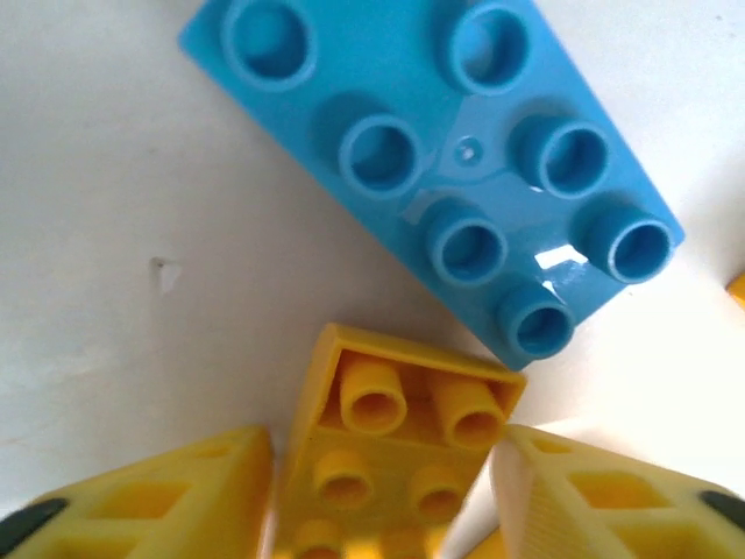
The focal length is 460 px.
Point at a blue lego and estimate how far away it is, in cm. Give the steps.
Position in the image: (454, 163)
Endpoints: (354, 216), (545, 21)
Apparent size = √((545 - 354)² + (216 - 21)²) = 273 px
Real size ≈ 3.1 cm
Distance from the camera = focal length × real size / apparent size = 460 × 3.1 / 273 = 5.2 cm
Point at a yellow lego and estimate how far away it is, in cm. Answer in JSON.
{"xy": [390, 396], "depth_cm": 6.8}
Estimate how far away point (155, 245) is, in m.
0.08
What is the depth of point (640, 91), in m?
0.07
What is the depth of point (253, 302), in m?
0.08
